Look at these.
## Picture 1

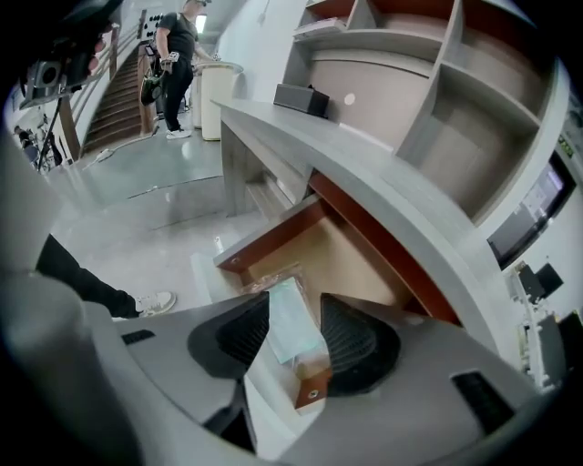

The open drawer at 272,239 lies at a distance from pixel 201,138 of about one hundred sixty centimetres.
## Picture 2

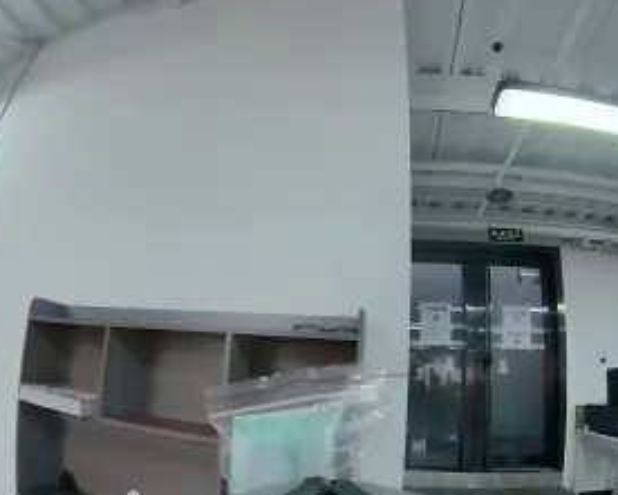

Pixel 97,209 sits one hundred one centimetres from the camera.
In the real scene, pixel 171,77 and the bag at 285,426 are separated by one hundred thirty-seven centimetres, point to point.
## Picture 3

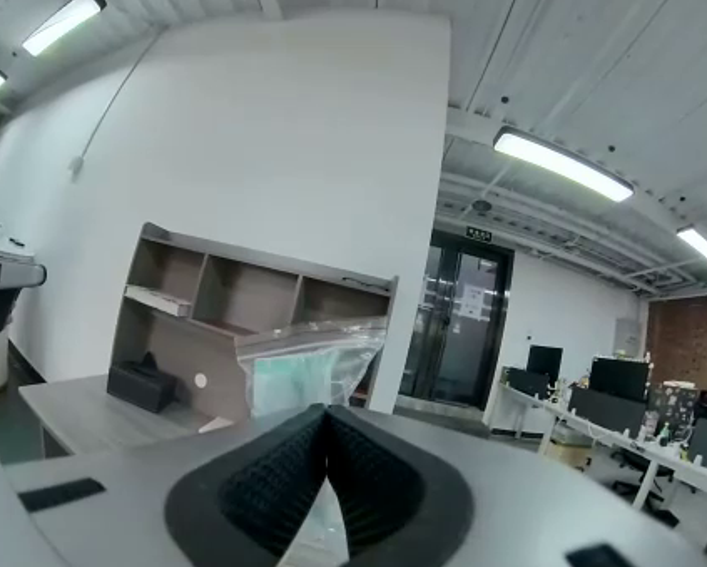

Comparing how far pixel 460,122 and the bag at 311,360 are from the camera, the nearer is the bag at 311,360.
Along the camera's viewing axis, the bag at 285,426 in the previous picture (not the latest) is eleven centimetres out.
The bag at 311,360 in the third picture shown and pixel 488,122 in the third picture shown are two hundred thirty-six centimetres apart.
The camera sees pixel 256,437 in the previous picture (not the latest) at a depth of eleven centimetres.
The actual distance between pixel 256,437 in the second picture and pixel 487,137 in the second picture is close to two hundred seventy-four centimetres.
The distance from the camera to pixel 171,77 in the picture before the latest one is one hundred eighteen centimetres.
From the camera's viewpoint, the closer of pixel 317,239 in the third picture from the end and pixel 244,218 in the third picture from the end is pixel 317,239 in the third picture from the end.
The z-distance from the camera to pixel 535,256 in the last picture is three hundred sixty-six centimetres.
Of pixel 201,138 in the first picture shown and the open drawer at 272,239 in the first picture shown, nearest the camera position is the open drawer at 272,239 in the first picture shown.
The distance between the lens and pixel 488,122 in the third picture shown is one hundred seventy-one centimetres.
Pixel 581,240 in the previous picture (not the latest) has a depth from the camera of three hundred twenty-one centimetres.
